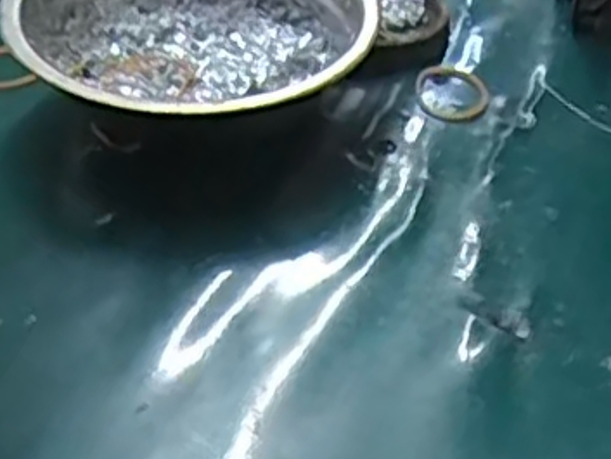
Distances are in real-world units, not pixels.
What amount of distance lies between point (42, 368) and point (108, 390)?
0.067 feet

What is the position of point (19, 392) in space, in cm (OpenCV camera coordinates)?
(-7.6, 4.3, 27.2)

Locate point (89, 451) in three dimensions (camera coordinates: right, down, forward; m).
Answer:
(-0.054, 0.056, 0.258)

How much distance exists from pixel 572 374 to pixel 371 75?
15.8 centimetres

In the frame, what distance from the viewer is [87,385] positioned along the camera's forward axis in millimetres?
273

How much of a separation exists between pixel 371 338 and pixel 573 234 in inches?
3.16

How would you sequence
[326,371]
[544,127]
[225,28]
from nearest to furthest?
[326,371], [544,127], [225,28]

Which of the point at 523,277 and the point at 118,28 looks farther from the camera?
the point at 118,28

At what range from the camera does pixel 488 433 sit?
0.846 feet

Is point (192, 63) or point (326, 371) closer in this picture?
point (326, 371)

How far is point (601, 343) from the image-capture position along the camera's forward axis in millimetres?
281

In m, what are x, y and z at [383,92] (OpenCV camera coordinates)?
(0.030, -0.052, 0.381)

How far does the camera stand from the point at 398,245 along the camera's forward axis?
31.4cm

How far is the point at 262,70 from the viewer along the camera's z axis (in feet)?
1.18

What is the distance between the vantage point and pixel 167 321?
0.949 ft

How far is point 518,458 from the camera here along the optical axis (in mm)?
252

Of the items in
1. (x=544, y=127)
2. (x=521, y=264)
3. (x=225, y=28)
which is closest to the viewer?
(x=521, y=264)

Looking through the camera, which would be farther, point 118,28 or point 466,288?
point 118,28

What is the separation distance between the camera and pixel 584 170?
1.126 ft

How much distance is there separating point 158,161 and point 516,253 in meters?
0.13

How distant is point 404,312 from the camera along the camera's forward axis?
29.1 cm

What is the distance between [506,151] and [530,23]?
101mm

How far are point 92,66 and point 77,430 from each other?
0.16m
